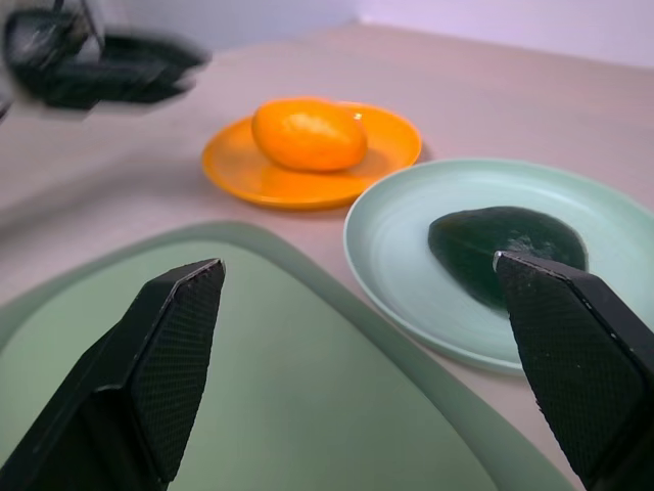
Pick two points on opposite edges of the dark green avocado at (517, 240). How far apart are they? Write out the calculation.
Actual size: about 7.3 cm
Edges: (449, 273), (560, 221)
Apparent size = sqrt((560 - 449)^2 + (273 - 221)^2) = 123 px
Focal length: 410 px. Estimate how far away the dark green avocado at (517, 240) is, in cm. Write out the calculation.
Distance from the camera = focal length * actual size / apparent size = 410 * 7.3 / 123 = 24.3 cm
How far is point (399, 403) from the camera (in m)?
0.18
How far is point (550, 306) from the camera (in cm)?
7.9
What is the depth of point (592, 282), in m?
0.07
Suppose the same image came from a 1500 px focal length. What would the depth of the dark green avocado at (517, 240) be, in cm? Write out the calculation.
Distance from the camera = focal length * actual size / apparent size = 1500 * 7.3 / 123 = 89.0 cm
